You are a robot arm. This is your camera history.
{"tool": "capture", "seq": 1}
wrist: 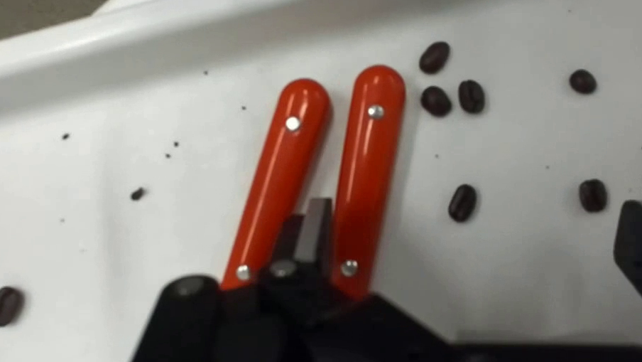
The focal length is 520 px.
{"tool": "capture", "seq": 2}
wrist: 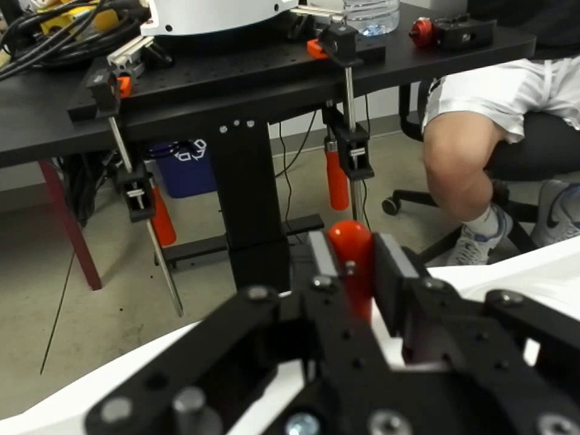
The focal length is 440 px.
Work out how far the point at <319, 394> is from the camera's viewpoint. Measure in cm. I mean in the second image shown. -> Around 9.1cm.
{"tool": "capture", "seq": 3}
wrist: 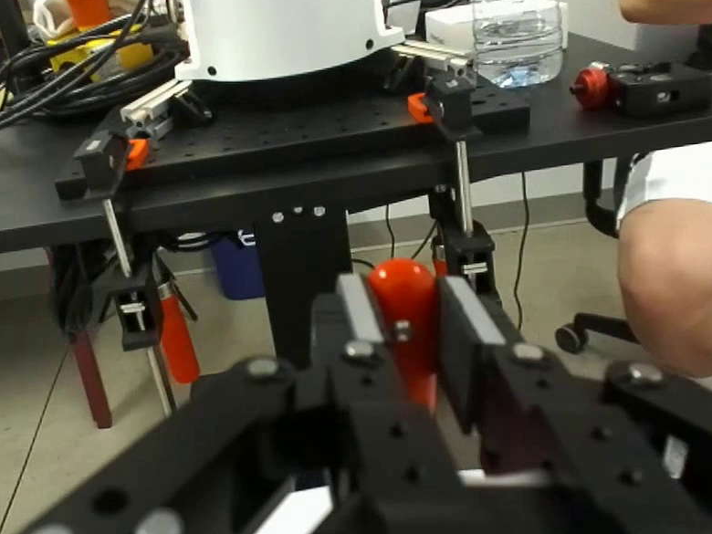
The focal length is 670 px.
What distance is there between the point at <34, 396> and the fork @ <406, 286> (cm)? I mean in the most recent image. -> Around 162.9cm.
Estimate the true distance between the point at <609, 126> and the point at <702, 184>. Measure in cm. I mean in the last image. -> Around 62.3cm.
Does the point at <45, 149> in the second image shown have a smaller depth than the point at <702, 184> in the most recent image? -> Yes.
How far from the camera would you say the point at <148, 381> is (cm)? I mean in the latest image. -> Around 156.3cm.
